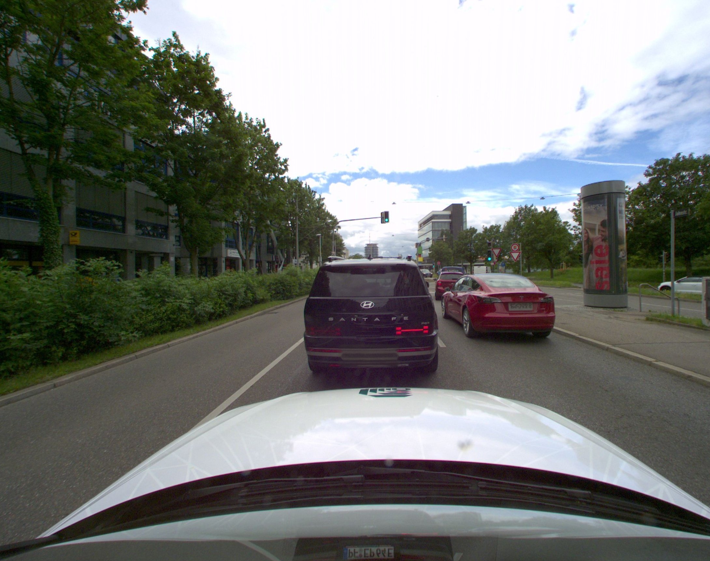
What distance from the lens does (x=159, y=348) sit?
7289 mm

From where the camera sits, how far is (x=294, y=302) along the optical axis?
1698cm

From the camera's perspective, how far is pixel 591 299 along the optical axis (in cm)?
1166

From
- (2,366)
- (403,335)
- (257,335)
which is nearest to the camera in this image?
(403,335)

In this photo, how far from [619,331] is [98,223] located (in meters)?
23.5

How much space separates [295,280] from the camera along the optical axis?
59.1 feet

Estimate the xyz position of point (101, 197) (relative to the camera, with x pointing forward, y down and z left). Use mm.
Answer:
(18512, -4596, 13881)

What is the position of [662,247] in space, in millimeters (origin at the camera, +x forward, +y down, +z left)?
(31886, -3647, -34034)

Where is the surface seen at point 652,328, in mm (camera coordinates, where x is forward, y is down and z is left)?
(6763, 1103, -6890)

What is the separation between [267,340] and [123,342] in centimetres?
264

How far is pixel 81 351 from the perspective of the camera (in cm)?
641

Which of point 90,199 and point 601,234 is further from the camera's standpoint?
point 90,199

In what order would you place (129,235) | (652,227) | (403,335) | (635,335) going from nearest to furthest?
1. (403,335)
2. (635,335)
3. (129,235)
4. (652,227)

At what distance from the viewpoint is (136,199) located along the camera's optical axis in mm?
20992

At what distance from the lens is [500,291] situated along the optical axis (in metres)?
6.11

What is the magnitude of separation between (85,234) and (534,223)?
4547cm

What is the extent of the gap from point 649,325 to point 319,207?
144 feet

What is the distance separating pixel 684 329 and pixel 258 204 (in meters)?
25.1

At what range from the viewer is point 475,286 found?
22.7 ft

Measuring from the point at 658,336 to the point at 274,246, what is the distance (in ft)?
146

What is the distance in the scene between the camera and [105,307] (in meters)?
6.64

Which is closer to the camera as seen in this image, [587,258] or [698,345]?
[698,345]

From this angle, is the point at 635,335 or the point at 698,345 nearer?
the point at 698,345
